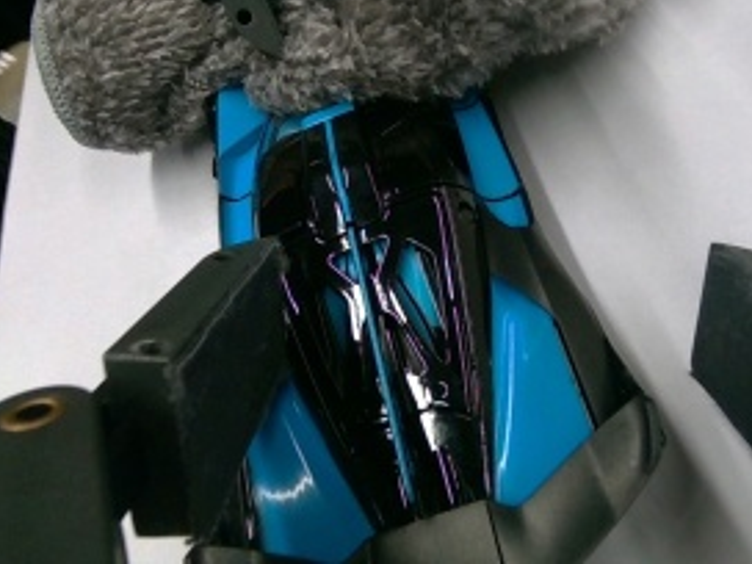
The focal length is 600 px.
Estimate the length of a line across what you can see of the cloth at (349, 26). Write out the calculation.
Physical size ≈ 13.9 cm
Edge pixels: (34, 26), (615, 26)
Size in the image = 615 − 34 = 581 px
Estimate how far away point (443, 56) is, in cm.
12.3
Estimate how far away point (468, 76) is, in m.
0.13
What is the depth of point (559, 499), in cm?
7.9
